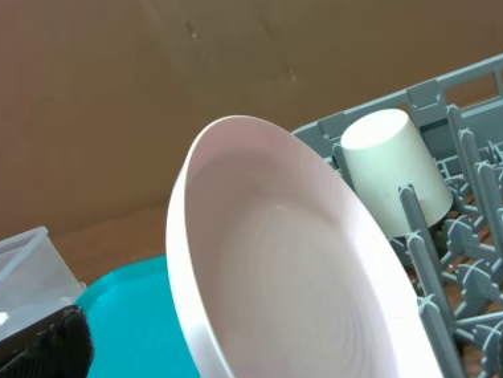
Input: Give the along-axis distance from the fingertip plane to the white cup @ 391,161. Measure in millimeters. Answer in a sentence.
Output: The forward offset of the white cup @ 391,161 from the gripper's fingertips along the gripper's axis is 221 mm.
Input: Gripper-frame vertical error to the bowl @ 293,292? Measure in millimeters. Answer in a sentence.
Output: The up/down move of the end effector in its own frame that lines it up with the bowl @ 293,292 is 69 mm down.
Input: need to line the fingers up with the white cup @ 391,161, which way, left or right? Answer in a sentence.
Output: To bring the tool in line with the white cup @ 391,161, nudge it right.
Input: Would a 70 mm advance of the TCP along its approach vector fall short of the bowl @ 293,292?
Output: Yes.
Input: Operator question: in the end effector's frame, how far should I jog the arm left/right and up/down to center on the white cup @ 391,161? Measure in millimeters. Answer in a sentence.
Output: The sideways and vertical offset from the gripper's axis to the white cup @ 391,161 is 70 mm right and 53 mm down.
